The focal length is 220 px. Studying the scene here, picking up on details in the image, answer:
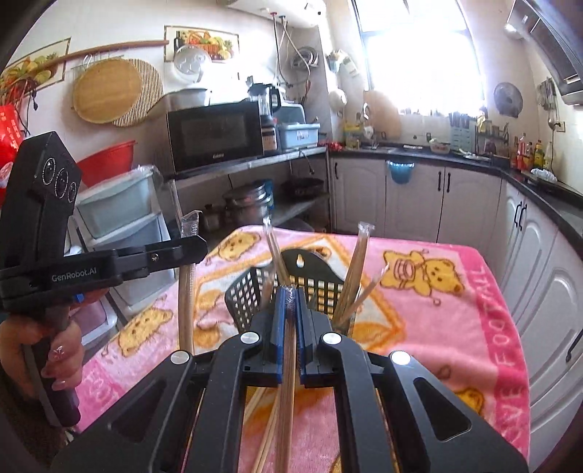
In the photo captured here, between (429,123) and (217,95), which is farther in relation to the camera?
(429,123)

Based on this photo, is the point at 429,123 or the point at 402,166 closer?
the point at 402,166

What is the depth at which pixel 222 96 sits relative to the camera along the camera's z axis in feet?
3.89

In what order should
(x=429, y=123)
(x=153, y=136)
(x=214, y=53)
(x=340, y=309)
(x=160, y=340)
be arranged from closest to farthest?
(x=340, y=309) < (x=160, y=340) < (x=153, y=136) < (x=214, y=53) < (x=429, y=123)

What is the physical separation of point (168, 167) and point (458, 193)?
5.243ft

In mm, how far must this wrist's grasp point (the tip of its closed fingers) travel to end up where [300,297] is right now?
19

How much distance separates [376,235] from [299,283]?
146.2 cm

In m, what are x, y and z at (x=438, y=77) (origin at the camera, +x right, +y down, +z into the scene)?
(1.303, -1.418, 1.225)

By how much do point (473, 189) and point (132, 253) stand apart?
157.1cm

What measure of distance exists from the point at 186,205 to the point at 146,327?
3.054ft

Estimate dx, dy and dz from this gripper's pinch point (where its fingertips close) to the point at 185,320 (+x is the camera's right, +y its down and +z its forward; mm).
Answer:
(-76, 22, 13)

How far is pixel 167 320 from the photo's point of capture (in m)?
0.41

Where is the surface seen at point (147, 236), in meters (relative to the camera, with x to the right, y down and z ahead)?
(-0.553, -0.012, 0.745)

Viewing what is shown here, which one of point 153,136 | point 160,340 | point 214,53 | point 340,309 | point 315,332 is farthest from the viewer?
point 214,53

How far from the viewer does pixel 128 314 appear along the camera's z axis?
713 millimetres

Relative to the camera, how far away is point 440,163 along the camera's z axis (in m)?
1.11

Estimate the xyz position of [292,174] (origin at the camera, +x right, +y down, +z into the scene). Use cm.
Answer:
(2.5, -55.5, 185.9)

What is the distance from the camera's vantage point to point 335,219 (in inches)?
70.68

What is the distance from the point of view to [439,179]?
1.15 m

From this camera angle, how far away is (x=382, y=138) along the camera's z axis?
171.6 centimetres

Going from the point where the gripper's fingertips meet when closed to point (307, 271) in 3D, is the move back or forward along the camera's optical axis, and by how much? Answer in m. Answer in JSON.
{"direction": "forward", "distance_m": 0.183}

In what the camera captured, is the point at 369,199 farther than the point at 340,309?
Yes

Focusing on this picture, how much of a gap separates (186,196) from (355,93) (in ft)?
5.64

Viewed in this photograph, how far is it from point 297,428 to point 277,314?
23.8cm

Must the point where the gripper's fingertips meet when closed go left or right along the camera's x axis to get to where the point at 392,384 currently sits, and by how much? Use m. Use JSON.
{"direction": "right", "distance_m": 0.032}

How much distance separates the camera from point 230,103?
0.78m

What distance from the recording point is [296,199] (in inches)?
61.17
